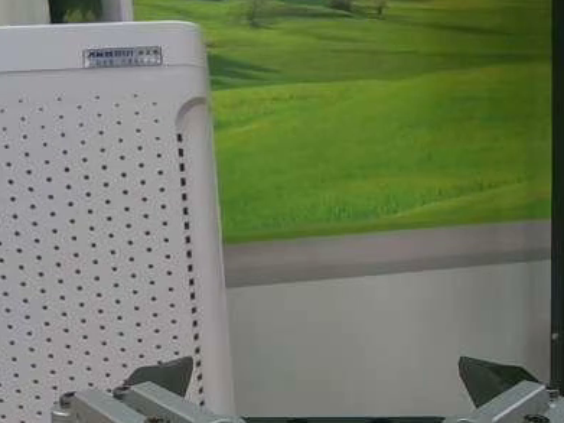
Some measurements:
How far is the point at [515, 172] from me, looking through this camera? 43.5 in
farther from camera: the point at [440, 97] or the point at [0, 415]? the point at [440, 97]
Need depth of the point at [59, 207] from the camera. 21.0 in
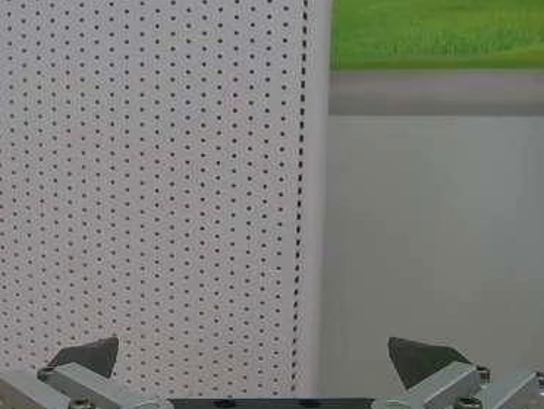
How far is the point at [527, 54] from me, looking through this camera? 42.5 in
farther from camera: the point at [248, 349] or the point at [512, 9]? the point at [512, 9]
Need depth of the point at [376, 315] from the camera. 45.8 in
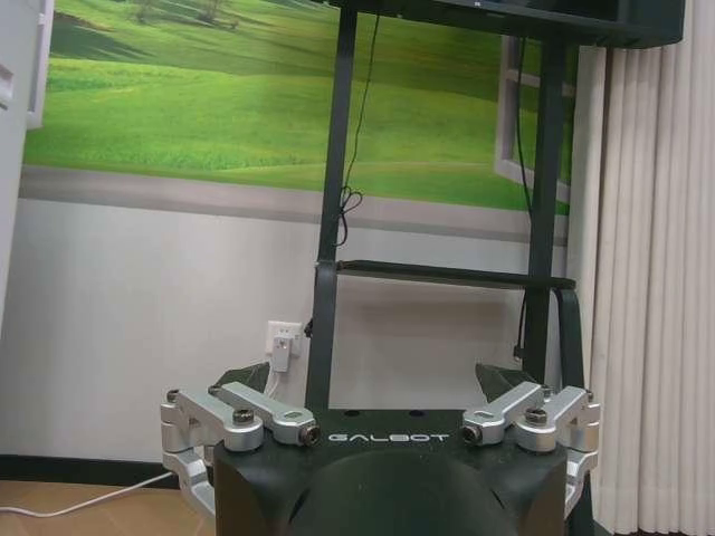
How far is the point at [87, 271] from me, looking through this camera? 42.6 in
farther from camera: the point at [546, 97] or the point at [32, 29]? the point at [546, 97]
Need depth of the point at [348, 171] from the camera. 44.7 in
